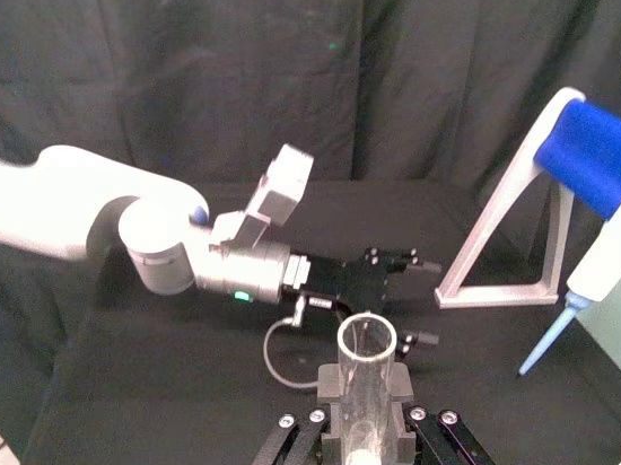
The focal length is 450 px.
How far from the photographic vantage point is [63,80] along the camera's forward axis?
702 mm

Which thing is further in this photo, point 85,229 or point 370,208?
point 370,208

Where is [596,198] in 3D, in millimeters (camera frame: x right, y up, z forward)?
(246, 30, 370)

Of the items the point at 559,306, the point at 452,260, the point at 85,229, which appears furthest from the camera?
the point at 452,260

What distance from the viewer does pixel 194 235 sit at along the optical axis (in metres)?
0.40

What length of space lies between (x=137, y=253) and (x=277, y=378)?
0.19 metres

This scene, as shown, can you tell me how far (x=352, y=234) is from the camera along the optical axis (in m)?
0.70

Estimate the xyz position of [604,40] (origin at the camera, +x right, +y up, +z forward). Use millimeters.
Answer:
(449, 295, 660)

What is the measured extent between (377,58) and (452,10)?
13.1 cm

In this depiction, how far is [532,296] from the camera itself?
0.58 metres

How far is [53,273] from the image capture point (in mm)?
890

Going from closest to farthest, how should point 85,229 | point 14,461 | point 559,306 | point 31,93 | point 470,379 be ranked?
point 85,229 < point 470,379 < point 559,306 < point 31,93 < point 14,461

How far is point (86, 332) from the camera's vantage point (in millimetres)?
500

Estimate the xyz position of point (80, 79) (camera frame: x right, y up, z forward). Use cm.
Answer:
(-35.6, 23.7, 70.3)

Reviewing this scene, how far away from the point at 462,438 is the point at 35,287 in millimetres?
985

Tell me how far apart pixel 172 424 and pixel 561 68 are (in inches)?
30.09

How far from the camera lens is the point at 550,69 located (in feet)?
2.36

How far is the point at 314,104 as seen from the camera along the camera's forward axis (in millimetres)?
747

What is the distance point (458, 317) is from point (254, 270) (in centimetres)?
29.0

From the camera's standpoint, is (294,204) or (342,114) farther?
(342,114)

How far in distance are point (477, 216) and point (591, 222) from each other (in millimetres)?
229

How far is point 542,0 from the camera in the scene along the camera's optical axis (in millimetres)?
662

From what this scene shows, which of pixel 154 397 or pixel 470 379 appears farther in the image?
pixel 470 379
